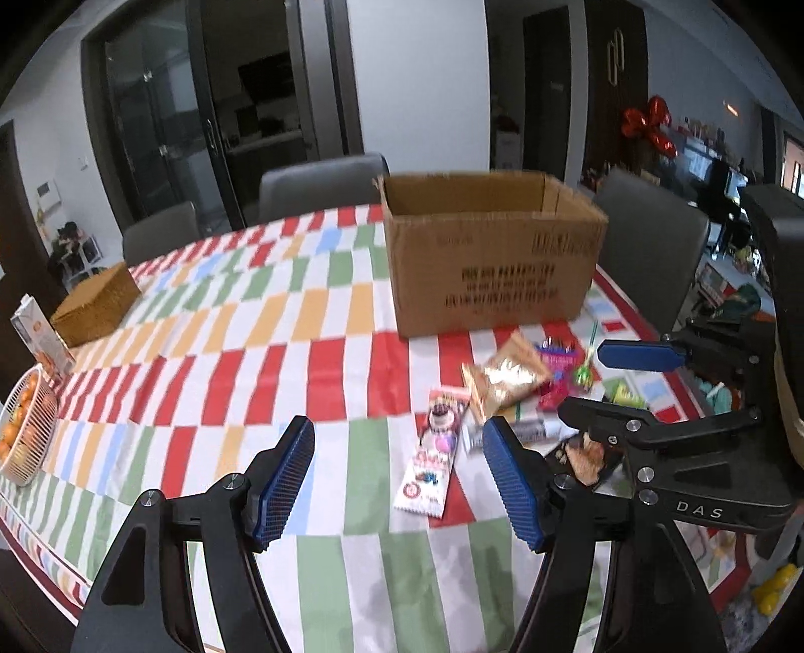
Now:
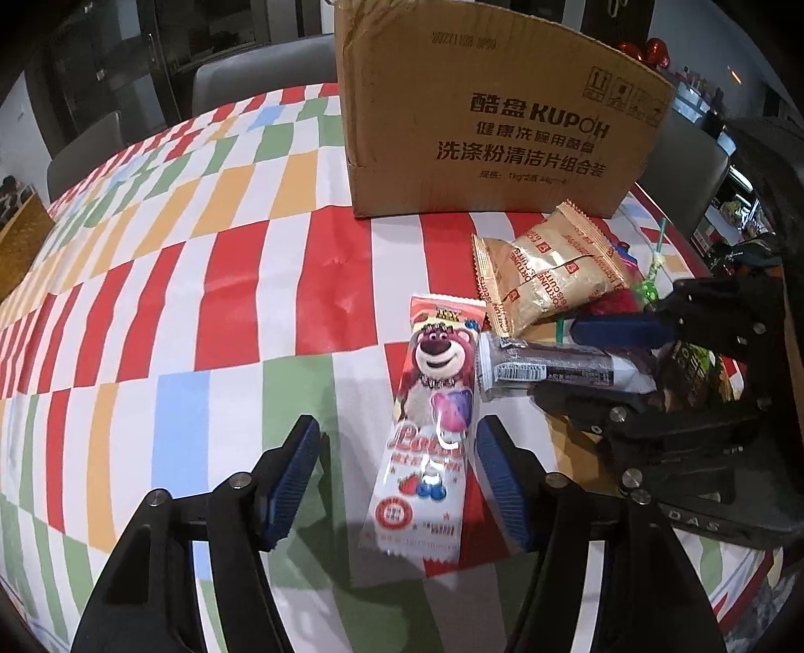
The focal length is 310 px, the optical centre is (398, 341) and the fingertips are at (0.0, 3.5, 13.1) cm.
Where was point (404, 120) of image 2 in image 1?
[425, 287]
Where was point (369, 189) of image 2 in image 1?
[407, 323]
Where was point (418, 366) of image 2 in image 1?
[430, 422]
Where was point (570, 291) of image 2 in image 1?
[516, 390]
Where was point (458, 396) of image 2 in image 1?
[448, 437]
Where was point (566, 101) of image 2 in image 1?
[520, 259]
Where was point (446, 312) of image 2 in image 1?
[448, 396]
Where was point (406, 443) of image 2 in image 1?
[420, 457]
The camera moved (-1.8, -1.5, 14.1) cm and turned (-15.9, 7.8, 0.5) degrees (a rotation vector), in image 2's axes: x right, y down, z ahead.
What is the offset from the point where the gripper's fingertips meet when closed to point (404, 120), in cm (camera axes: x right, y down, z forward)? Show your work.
Match in image 1: (425, 287)
Lens distortion: too large to triangulate
Depth ≈ 13.5 cm
Right of the camera ≈ 0.4 cm
Down from the camera ≈ -11.8 cm
From the fingertips = (right, down, depth) − fingertips = (0.4, -11.8, 13.5) − (0.0, 3.5, 13.1) = (0.4, -15.3, 0.4) cm
Would closing now pinch that exact spot? no
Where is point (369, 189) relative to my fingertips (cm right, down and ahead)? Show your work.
Match in image 1: (407, 323)
Lens distortion: too large to triangulate
Depth ≈ 17.7 cm
Right of the camera ≈ -1.8 cm
Down from the camera ≈ -9.5 cm
From the fingertips = (right, down, depth) − fingertips = (-1.8, -9.5, 17.7) − (0.0, 3.5, 13.1) = (-1.8, -13.0, 4.6) cm
Would closing now pinch that exact spot? no
